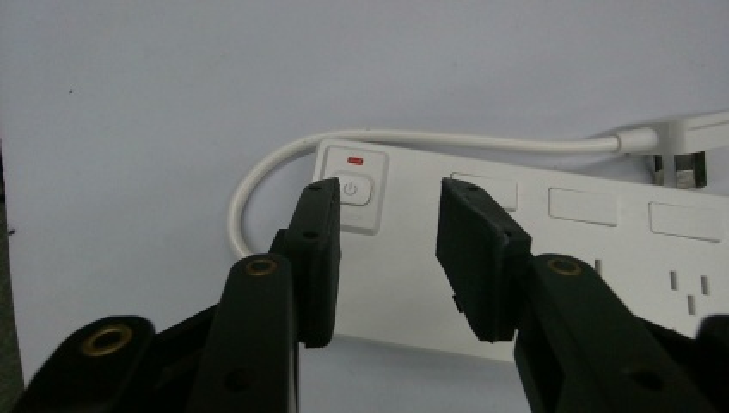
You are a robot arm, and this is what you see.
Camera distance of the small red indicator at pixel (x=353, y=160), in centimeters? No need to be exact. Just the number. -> 17
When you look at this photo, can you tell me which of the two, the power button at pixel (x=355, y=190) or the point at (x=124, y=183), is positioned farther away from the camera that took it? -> point at (x=124, y=183)
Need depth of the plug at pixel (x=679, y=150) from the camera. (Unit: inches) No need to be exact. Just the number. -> 7
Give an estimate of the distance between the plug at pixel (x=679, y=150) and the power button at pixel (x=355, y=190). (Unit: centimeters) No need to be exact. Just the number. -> 15
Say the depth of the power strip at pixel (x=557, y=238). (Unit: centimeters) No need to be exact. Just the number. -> 16
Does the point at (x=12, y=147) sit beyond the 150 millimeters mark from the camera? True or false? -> true
